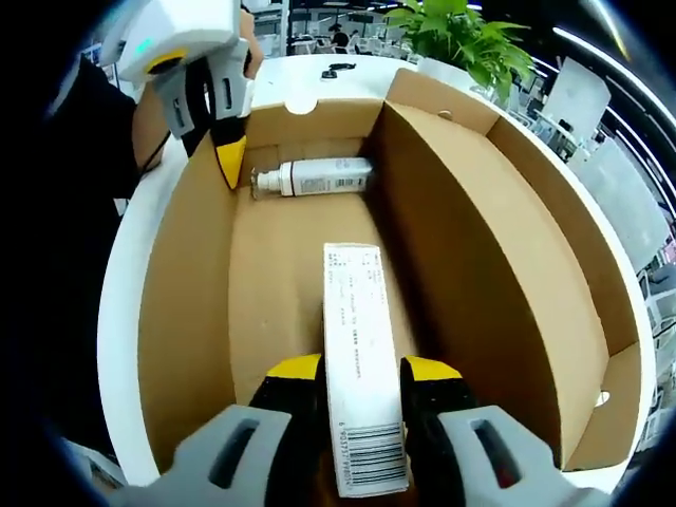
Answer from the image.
Input: Now find how far the surface at [189, 202] is from the surface at [461, 147]. Use a full sentence.
Output: The real-world distance between the surface at [461, 147] and the surface at [189, 202] is approximately 19.7 cm.
Input: How far back from the lens is the surface at [461, 147]? Use a full sentence.
Output: Along the camera's viewing axis, the surface at [461, 147] is 14.8 cm out.
Input: Camera distance of the surface at [189, 202]? Tell me briefly.
Output: The depth at the surface at [189, 202] is 10.2 cm.
Input: please estimate depth for the surface at [285, 343]
Use a full sentence.
Output: The camera sees the surface at [285, 343] at a depth of 14.0 cm.
Input: Of the two, the surface at [388, 175] and the surface at [419, 212], which is closest to the camera? Use a full sentence.
Output: Between the surface at [388, 175] and the surface at [419, 212], the one that comes first in depth is the surface at [419, 212].
Input: Along the viewing direction, how far away is the surface at [507, 402]? Use a full sentence.
Output: Relative to the camera, the surface at [507, 402] sits at a depth of 7.9 cm.
Input: So how far is the surface at [507, 402] from the surface at [419, 212]? Reply in plain English.
Output: Straight-line distance, the surface at [507, 402] to the surface at [419, 212]: 13.9 cm.
